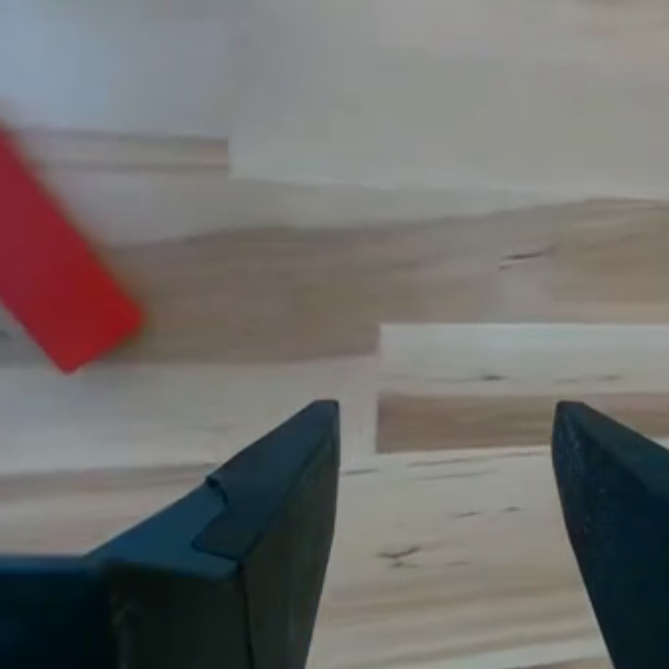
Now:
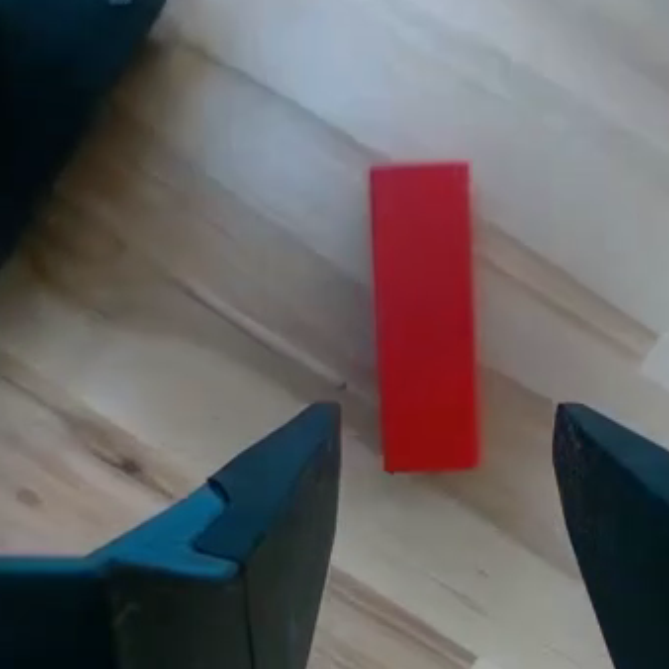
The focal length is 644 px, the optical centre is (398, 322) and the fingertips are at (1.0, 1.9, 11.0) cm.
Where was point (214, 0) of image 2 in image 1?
out of view
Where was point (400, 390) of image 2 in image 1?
[34, 307]
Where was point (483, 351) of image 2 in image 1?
[93, 236]
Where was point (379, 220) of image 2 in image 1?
out of view
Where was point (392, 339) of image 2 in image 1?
out of view
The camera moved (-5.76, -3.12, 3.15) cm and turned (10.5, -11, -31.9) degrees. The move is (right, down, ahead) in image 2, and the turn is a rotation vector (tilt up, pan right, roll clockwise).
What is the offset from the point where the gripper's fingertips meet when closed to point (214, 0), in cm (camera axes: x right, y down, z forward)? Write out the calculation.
Same point in image 1: out of view, so can't triangulate
Depth by eye ~ 17.0 cm
Right of the camera = (x - centre x) * depth / focal length = (214 - 398) * 17.0 / 644 = -4.9 cm
Down from the camera = (y - centre y) * depth / focal length = (0 - 322) * 17.0 / 644 = -8.5 cm
Offset = (right, down, depth) - fingertips = (-4.9, -8.5, 17.0) - (1.0, 1.9, 11.0) = (-5.9, -10.4, 6.0) cm
Is that point where the fingertips would close? no
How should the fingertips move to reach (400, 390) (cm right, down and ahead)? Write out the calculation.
Same point in image 1: (34, 307)
Lens distortion: small
With the camera's turn undone = (34, 307) rotated by (-10.5, 11, 31.9) degrees = (206, 274)
Disparity in x = 206 - 400 = -194 px
Pixels from centre = 206 - 398 = -192 px
Depth = (focal length * move right - pixels from centre * move ahead) / disparity = (644 * (-5.76) - (-192) * 3.15) / (-194) = (-3709.44 - (-604.8)) / (-194) = -3104.64 / (-194) = 16.0 cm
Right of the camera = (x - centre x) * depth / focal length = (400 - 398) * 16.0 / 644 = 0.0 cm
Down from the camera = (y - centre y) * depth / focal length = (390 - 322) * 16.0 / 644 = 1.7 cm
Offset = (right, down, depth) - fingertips = (0.0, 1.7, 16.0) - (1.0, 1.9, 11.0) = (-1.0, -0.2, 5.0) cm
Is that point where the fingertips would close? no
